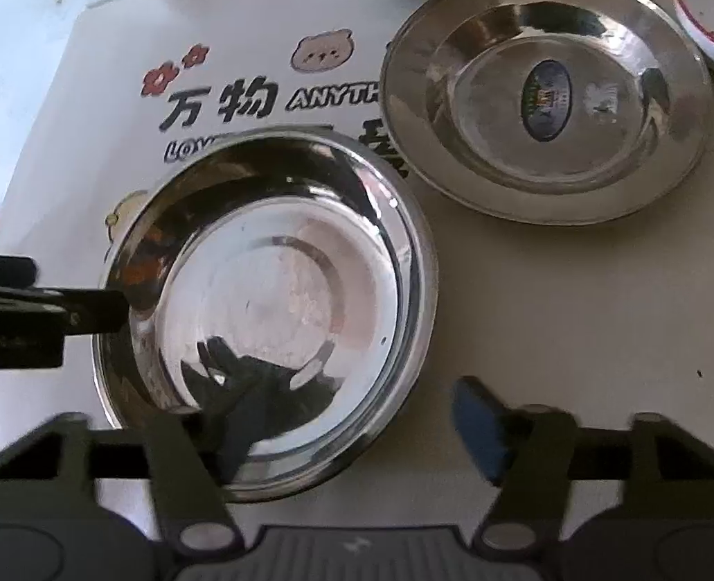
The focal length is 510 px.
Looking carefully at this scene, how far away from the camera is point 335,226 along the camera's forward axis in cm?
20.0

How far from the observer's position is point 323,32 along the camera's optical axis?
0.30m

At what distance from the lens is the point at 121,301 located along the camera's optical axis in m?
0.19

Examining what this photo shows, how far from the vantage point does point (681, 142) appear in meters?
0.20

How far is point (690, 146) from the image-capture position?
7.56 inches

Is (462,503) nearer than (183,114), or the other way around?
(462,503)

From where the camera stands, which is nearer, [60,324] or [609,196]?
[60,324]

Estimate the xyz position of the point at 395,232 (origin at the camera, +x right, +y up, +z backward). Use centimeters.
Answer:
(1.4, 2.1, -18.1)

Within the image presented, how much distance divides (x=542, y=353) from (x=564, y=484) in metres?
0.15

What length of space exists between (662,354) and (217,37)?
1.129 feet

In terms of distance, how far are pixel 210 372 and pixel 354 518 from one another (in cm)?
9.2

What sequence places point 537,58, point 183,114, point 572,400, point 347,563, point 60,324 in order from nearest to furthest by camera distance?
point 347,563 → point 60,324 → point 572,400 → point 537,58 → point 183,114

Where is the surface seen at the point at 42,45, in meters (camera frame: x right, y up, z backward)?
(-0.367, 0.279, -0.464)

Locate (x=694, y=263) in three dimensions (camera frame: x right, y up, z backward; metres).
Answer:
(0.155, 0.010, -0.199)

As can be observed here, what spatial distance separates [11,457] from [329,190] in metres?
0.16

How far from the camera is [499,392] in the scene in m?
0.21

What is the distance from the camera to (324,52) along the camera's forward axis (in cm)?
29.6

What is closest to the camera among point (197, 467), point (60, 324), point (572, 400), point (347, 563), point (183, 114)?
point (347, 563)

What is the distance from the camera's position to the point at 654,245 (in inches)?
8.17

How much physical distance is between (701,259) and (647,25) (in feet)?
0.42

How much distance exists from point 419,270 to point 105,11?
41.7cm

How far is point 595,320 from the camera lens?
0.685 feet
